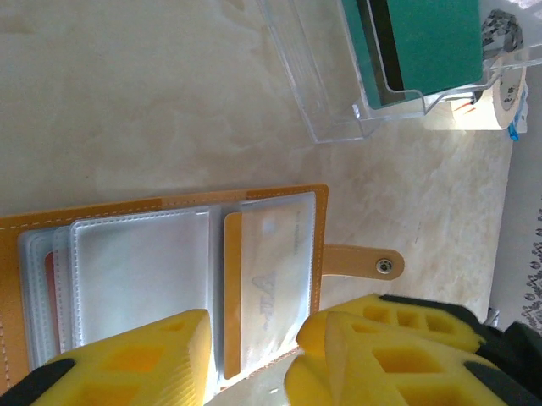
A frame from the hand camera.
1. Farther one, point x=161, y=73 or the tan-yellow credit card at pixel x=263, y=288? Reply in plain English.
The tan-yellow credit card at pixel x=263, y=288.
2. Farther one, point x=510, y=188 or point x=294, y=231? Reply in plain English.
Point x=510, y=188.
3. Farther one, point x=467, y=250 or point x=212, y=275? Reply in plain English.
Point x=467, y=250.
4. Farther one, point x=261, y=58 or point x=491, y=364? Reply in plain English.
Point x=261, y=58.
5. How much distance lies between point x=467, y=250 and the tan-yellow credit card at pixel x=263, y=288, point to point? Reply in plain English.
Best guess: 37.5 centimeters.
